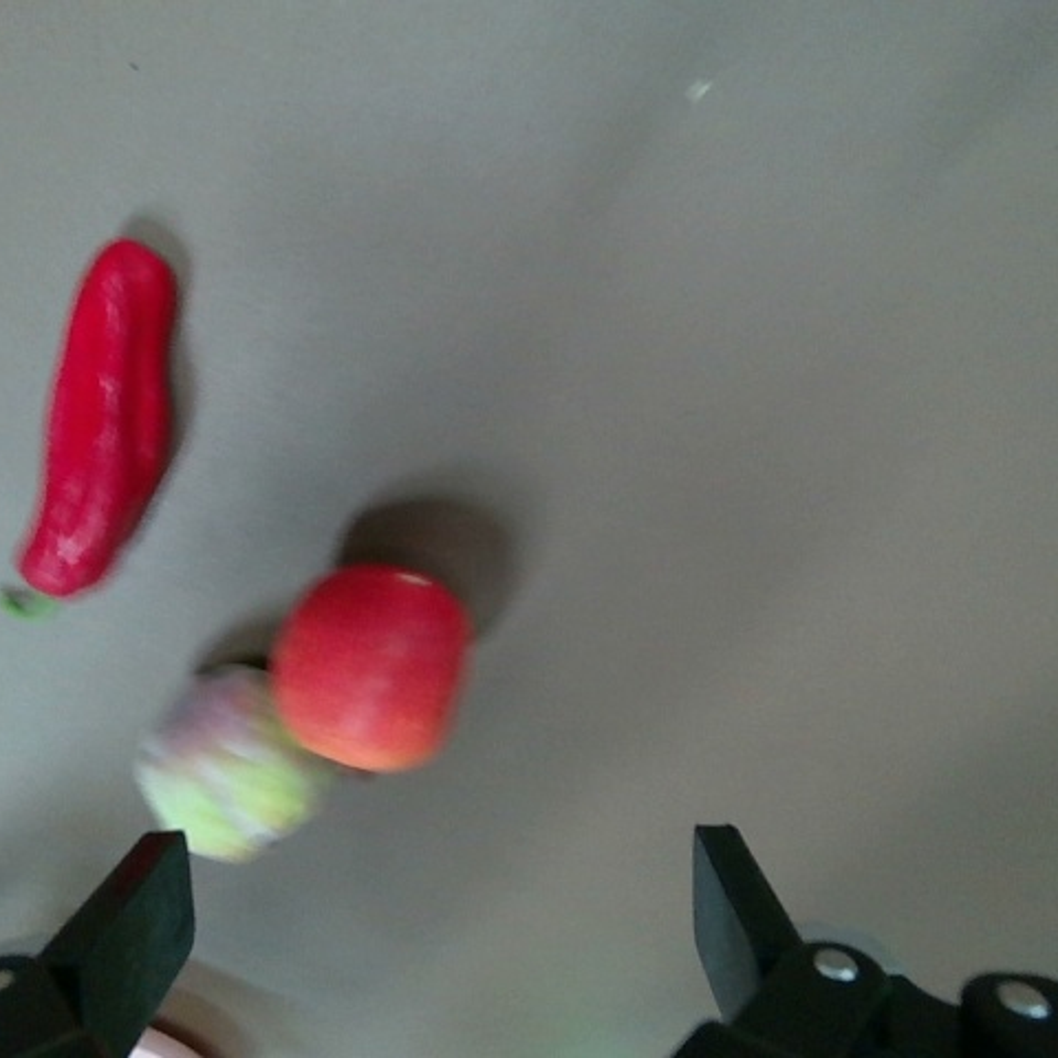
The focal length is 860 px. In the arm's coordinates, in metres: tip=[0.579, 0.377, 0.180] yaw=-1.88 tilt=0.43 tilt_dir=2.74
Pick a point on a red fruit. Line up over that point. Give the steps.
Red fruit: pixel (373, 644)
Going straight down, the gripper lands at: (483, 440)
Offset right in the picture ≈ -0.037 m
Offset up in the picture ≈ -0.055 m
Picture right, in the arm's axes = (cos(yaw), sin(yaw)) = (cos(-1.88), sin(-1.88)) = (-0.304, -0.953)
Picture up, in the arm's axes = (-sin(yaw), cos(yaw)) = (0.953, -0.304)
Move = offset right × picture right + offset up × picture up = -0.037 × (-0.304, -0.953) + (-0.055) × (0.953, -0.304) = (-0.041, 0.052) m
Goal = tip + move = (0.579, 0.377) + (-0.041, 0.052) = (0.538, 0.429) m
Distance to move = √((-0.041)² + 0.052²) = 0.066 m
Already lined up (within 0.02 m)? 0.066 ≥ 0.02, so no
